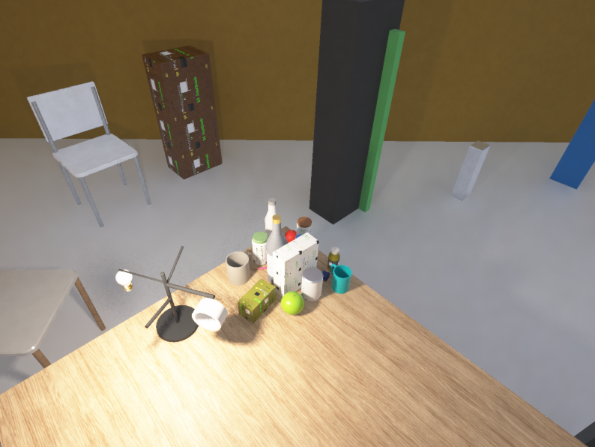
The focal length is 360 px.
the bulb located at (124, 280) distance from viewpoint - 1.13 m
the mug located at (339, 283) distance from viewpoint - 1.32 m
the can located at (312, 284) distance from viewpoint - 1.26 m
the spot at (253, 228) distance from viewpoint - 2.70 m
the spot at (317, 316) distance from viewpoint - 1.28 m
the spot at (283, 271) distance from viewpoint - 1.24 m
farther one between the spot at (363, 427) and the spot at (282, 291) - the spot at (282, 291)
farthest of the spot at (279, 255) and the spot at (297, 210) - the spot at (297, 210)
